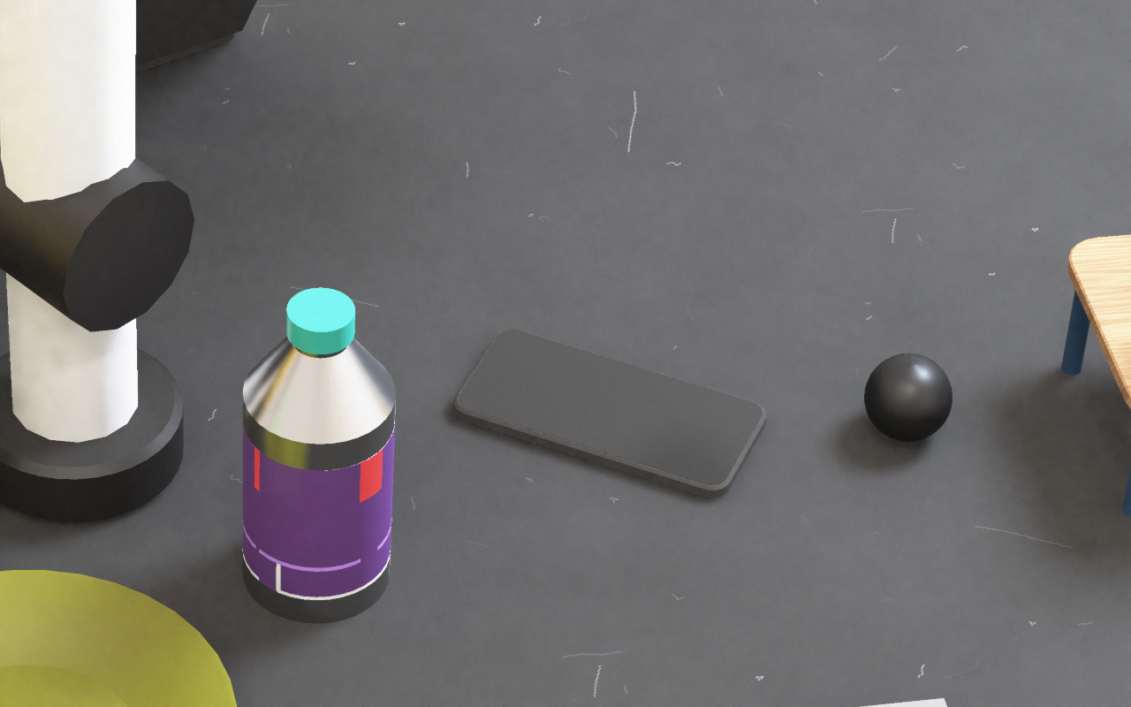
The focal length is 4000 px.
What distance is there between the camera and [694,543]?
1.888 metres

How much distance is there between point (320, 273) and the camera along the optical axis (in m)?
2.023

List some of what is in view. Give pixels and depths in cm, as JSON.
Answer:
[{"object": "bottle", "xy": [317, 467], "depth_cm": 177.0}]

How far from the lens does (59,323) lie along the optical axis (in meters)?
1.819

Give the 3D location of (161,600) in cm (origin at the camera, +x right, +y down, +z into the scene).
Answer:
(-18.6, 11.4, 184.0)

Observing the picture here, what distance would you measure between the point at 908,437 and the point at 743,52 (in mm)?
331

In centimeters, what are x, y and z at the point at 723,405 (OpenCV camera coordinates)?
(7.7, 2.5, 195.1)

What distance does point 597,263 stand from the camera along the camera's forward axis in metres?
2.041

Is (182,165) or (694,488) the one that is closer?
(694,488)

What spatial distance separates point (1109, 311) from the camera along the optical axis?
1.918 m

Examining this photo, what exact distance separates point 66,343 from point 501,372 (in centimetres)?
23.8

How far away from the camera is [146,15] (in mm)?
2077

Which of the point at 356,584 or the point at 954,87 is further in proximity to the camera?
the point at 954,87

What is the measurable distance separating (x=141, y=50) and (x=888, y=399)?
1.522 ft

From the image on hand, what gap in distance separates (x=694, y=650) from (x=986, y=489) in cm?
18.6

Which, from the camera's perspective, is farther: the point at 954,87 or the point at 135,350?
the point at 954,87

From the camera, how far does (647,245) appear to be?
2.054 m

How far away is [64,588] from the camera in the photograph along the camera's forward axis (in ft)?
5.946
